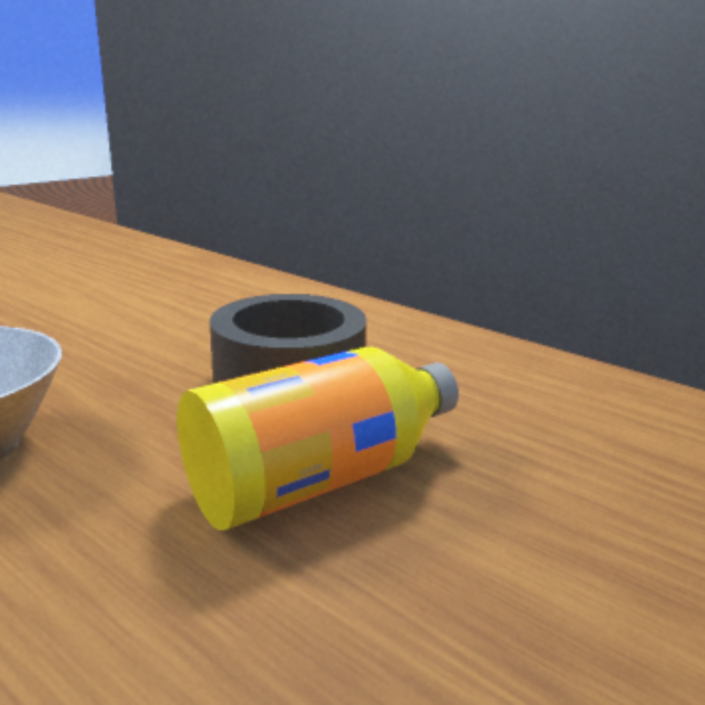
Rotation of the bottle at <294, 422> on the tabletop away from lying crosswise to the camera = 34°
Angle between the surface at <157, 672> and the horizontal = 0°
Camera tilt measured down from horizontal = 23°
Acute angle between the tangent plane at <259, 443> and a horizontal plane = 57°
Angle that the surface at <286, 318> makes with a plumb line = 0°
